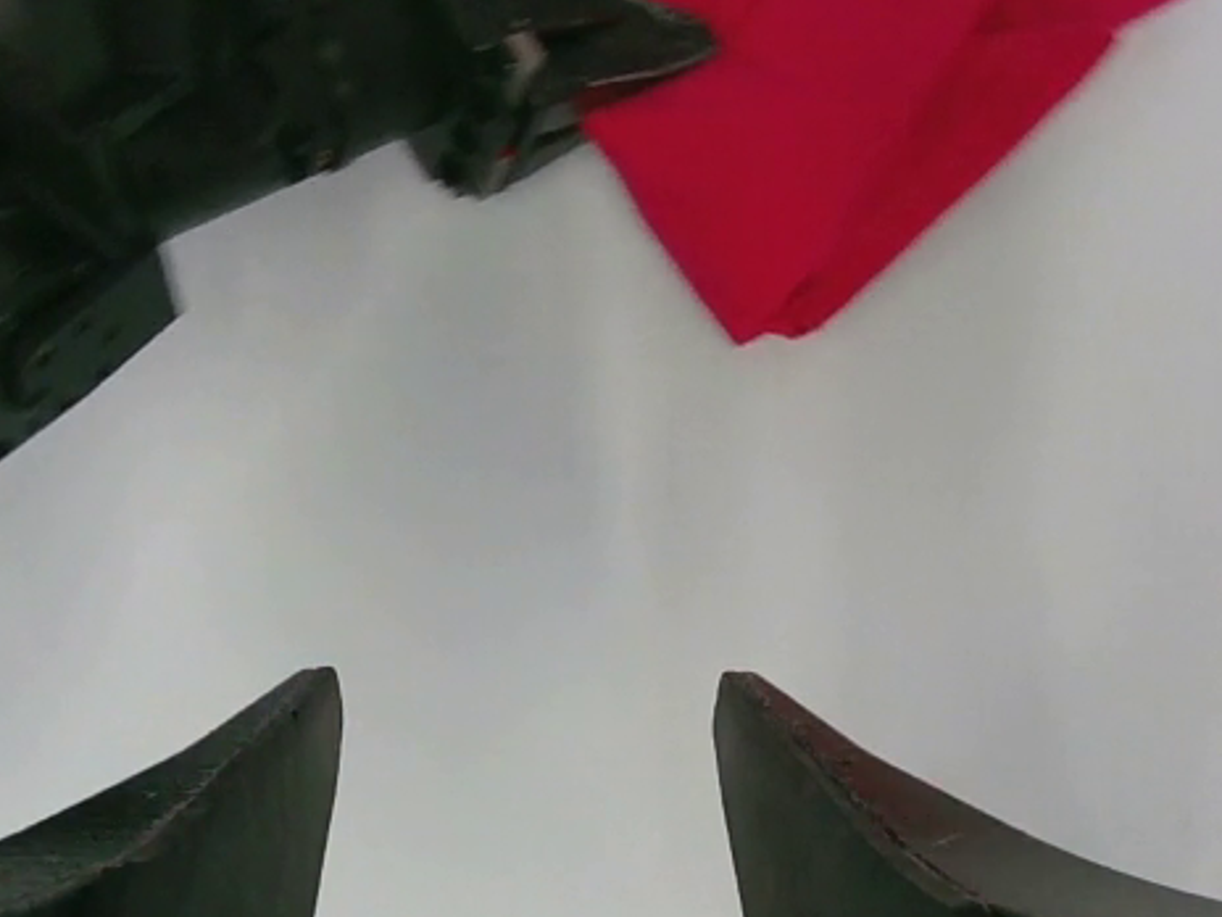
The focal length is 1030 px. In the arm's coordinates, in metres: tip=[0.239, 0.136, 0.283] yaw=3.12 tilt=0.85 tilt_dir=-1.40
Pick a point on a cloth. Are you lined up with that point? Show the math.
Cloth: pixel (886, 64)
Where the gripper would land if lowered straight down: (676, 576)
Gap right in the image ≈ 0.077 m
Gap up in the image ≈ 0.186 m
Image right, in the arm's axes = (cos(yaw), sin(yaw)) = (cos(3.12), sin(3.12)) = (-1.000, 0.022)
Image up, in the arm's axes = (-sin(yaw), cos(yaw)) = (-0.022, -1.000)
Move = gap right × image right + gap up × image up = 0.077 × (-1.000, 0.022) + 0.186 × (-0.022, -1.000) = (-0.081, -0.184) m
New position = tip + move = (0.239, 0.136) + (-0.081, -0.184) = (0.158, -0.048) m
Distance to move = √((-0.081)² + (-0.184)²) = 0.201 m
Lined up (within 0.02 m)? 0.201 ≥ 0.02, so no
